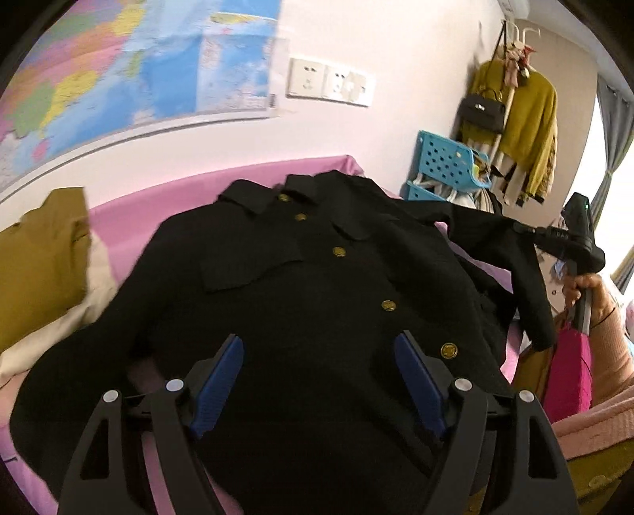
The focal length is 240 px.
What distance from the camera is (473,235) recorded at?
12.86 inches

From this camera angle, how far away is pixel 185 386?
0.07 meters

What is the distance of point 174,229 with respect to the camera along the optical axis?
0.873 feet

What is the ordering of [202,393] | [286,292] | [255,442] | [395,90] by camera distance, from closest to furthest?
[202,393], [255,442], [286,292], [395,90]

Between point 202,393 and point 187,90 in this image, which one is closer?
point 202,393

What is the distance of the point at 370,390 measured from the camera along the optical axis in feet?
0.54

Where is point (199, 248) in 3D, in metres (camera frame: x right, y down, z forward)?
(-0.135, -0.028, 0.257)

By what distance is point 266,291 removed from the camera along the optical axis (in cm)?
23.1

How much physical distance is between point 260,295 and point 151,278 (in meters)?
0.12

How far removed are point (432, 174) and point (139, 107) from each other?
0.89 metres

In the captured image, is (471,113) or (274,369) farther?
(471,113)

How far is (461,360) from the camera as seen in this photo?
15.1cm

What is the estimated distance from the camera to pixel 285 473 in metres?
0.12

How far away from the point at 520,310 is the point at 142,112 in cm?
60.5

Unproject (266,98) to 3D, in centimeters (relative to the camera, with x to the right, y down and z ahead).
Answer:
(-9.0, -30.7, 34.2)

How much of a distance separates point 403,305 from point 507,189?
3.445ft

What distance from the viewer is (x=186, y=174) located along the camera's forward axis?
346mm

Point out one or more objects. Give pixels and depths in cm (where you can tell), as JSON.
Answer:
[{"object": "pink sheet", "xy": [127, 222], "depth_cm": 29.6}, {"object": "map", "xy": [139, 60]}, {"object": "black jacket", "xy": [317, 277], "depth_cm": 24.4}, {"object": "mustard coat", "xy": [527, 119]}]
